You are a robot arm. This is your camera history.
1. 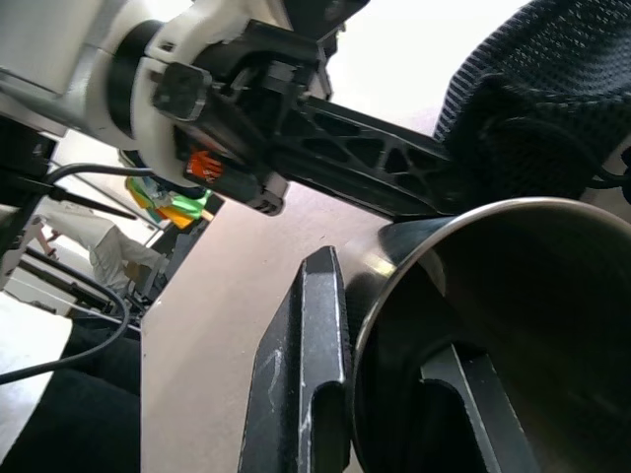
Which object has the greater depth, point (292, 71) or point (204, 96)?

point (292, 71)

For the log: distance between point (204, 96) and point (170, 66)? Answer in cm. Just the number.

1.5

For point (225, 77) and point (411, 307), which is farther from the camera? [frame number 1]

point (225, 77)

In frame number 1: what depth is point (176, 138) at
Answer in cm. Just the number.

12.8

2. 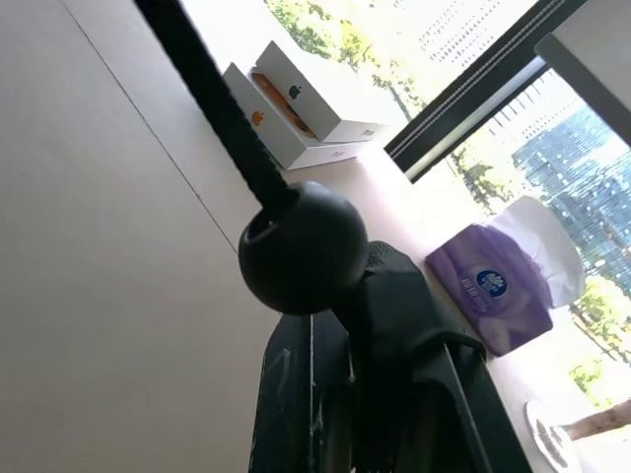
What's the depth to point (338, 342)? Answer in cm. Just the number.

6.7

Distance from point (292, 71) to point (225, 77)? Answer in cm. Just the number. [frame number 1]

2.1

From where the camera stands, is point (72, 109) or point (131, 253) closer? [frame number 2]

point (131, 253)

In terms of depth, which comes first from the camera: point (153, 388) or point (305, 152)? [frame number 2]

point (153, 388)

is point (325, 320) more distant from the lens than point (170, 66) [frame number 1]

No.

